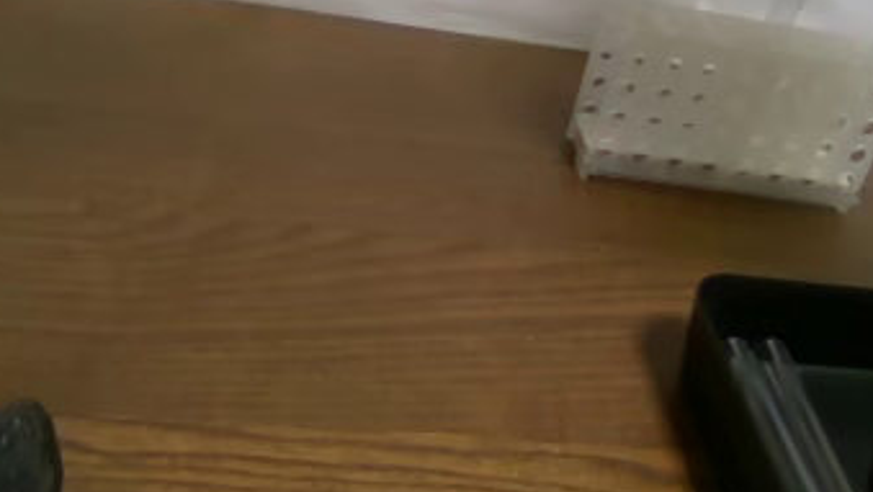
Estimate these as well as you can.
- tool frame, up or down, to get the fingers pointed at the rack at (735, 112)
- Down
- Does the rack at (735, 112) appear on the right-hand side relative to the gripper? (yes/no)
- Yes
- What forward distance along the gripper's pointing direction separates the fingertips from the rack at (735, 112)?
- ~0.377 metres
